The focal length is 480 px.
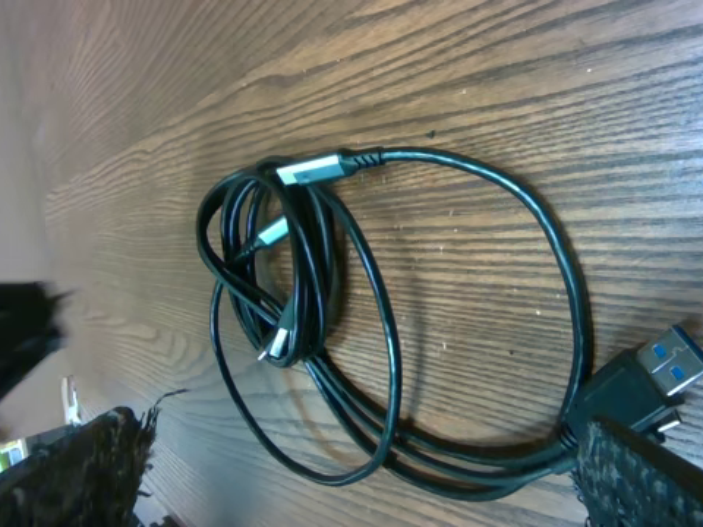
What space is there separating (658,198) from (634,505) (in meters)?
0.079

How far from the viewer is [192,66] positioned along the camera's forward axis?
0.997 ft

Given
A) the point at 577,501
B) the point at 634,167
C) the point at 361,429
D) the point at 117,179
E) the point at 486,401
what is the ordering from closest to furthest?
the point at 634,167 < the point at 577,501 < the point at 486,401 < the point at 361,429 < the point at 117,179

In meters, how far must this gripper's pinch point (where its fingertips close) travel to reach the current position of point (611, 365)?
0.077

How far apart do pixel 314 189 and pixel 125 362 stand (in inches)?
16.57

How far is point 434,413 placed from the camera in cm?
19.0

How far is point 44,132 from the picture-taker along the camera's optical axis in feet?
2.205

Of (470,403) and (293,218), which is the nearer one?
(470,403)

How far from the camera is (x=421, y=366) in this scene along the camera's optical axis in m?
0.192

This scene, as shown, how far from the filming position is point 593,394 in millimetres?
131

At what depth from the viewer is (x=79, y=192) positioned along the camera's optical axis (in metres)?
0.573

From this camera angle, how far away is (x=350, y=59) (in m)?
0.195

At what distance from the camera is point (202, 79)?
0.972 feet

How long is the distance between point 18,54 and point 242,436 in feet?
2.380

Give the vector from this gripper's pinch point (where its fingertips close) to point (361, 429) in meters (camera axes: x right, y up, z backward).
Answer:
(0.001, -0.045, -0.132)

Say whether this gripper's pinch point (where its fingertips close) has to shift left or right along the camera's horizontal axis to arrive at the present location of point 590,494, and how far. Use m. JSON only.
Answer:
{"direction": "right", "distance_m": 0.042}

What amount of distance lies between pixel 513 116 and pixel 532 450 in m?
0.110

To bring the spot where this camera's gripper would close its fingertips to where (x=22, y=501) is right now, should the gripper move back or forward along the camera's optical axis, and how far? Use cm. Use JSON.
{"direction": "back", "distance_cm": 3.0}

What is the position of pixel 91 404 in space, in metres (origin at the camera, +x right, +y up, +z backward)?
(-0.382, -0.208, -0.711)

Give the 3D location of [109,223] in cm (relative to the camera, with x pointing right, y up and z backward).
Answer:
(-24.8, 4.1, -49.6)

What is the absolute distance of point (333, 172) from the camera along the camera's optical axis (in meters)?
0.199

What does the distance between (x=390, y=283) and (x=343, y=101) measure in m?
0.080

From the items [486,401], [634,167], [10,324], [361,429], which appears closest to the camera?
[634,167]

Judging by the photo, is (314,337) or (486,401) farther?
(314,337)

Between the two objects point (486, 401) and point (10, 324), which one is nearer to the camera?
point (486, 401)

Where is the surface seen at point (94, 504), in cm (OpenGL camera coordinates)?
(-4.3, -4.0, -8.1)

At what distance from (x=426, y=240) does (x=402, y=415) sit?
7.8 cm
